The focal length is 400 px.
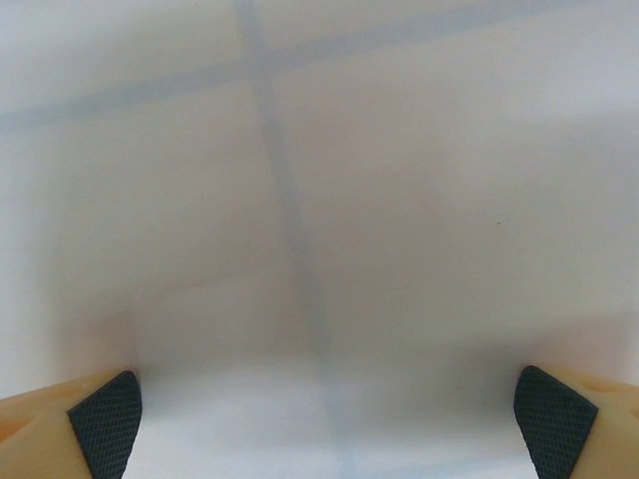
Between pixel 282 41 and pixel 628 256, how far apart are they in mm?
86

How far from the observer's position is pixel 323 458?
0.097m

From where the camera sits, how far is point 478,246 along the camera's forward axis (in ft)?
0.278

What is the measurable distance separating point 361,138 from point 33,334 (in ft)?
0.290

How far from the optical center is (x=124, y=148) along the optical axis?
0.082m

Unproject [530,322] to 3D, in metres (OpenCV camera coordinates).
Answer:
(0.048, 0.018, 0.088)

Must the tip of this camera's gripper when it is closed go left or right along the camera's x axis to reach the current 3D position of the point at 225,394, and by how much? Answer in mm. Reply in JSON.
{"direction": "left", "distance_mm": 25}

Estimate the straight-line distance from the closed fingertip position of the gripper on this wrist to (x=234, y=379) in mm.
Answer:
22

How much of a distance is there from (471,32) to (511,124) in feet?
0.064

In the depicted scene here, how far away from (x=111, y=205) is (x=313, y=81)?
0.165 ft

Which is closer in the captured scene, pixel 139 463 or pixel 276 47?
pixel 276 47

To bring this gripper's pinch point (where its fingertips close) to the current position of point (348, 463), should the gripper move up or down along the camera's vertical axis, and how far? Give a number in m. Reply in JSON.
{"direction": "down", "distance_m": 0.020}

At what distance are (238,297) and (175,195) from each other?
0.026 m

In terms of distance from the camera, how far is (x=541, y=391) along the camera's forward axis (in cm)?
8.3

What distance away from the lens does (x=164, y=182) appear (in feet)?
0.274

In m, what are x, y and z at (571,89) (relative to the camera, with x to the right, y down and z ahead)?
(0.050, -0.031, 0.077)

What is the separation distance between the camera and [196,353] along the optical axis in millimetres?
92

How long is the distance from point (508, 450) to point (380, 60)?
0.311 ft

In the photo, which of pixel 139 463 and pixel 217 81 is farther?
pixel 139 463

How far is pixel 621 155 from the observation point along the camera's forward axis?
0.261ft

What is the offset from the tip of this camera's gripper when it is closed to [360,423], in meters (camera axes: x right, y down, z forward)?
(0.008, 0.009, 0.002)

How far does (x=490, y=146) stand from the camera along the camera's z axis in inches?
3.15

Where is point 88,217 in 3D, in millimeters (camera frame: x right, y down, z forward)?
(-50, -6, 86)

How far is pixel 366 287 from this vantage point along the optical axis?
0.087 meters
